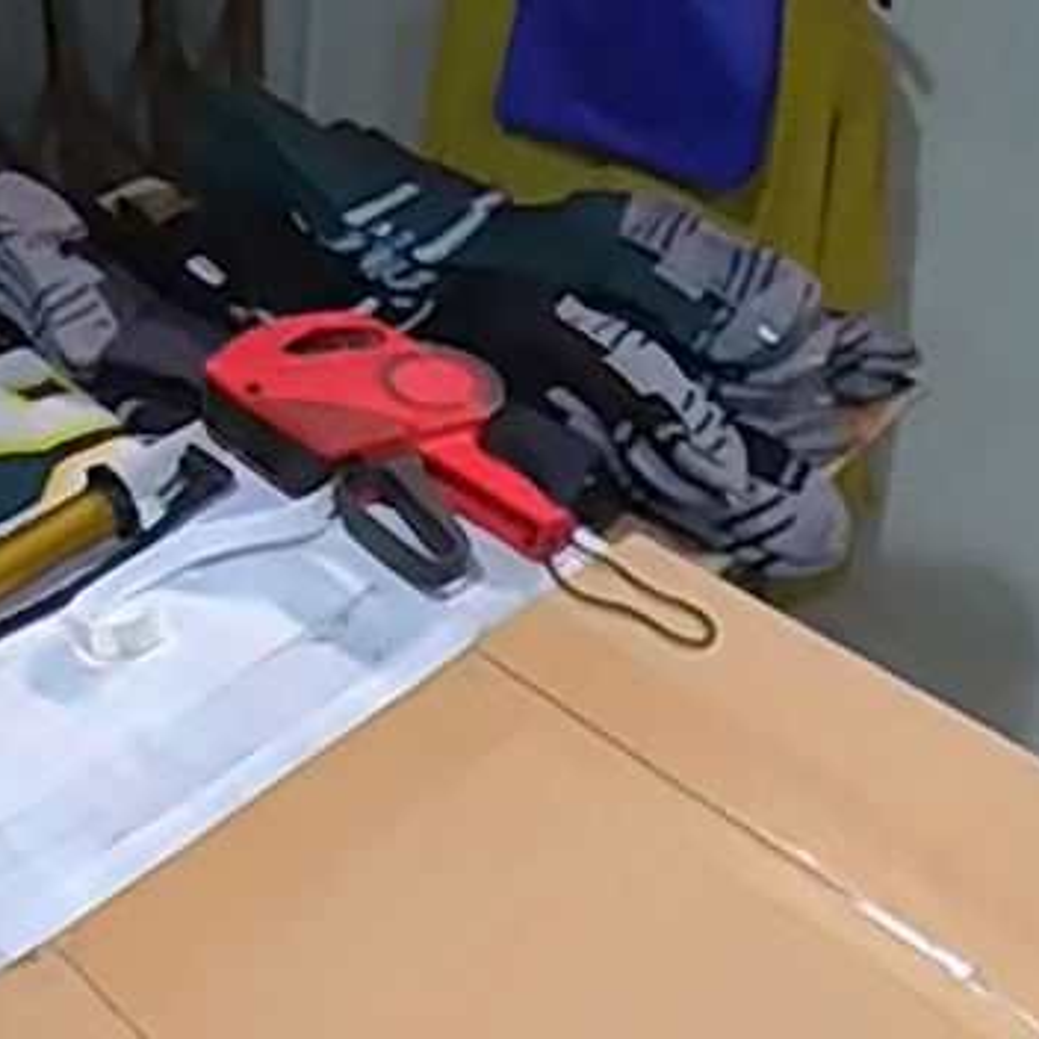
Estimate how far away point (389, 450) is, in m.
0.949
